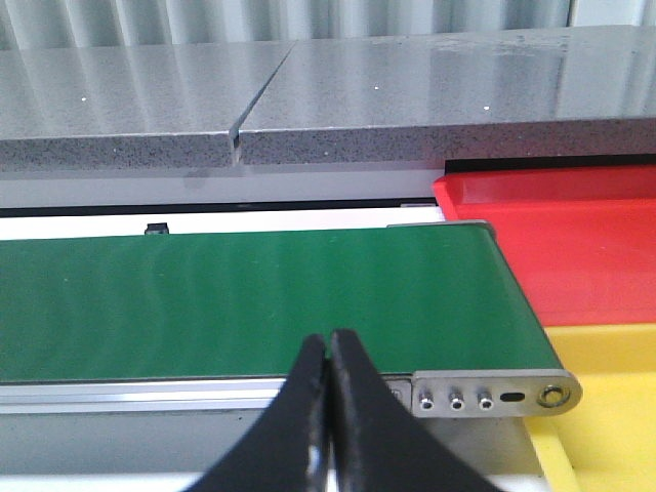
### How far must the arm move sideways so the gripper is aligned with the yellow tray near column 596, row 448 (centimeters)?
right 14.8 cm

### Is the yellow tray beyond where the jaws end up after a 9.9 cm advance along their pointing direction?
yes

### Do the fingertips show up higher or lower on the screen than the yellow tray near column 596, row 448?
higher

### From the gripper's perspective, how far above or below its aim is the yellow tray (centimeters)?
down 14.2 cm

